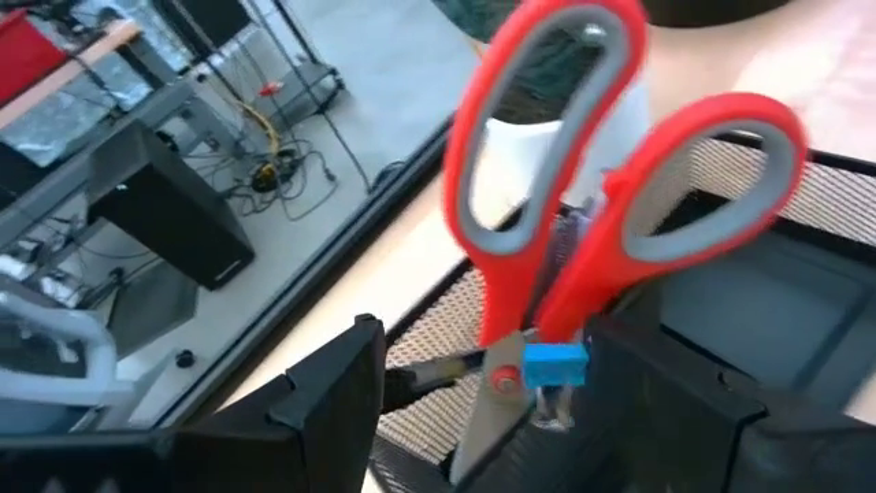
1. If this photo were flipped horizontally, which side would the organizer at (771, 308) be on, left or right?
left
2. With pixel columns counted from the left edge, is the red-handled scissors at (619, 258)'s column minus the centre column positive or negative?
positive
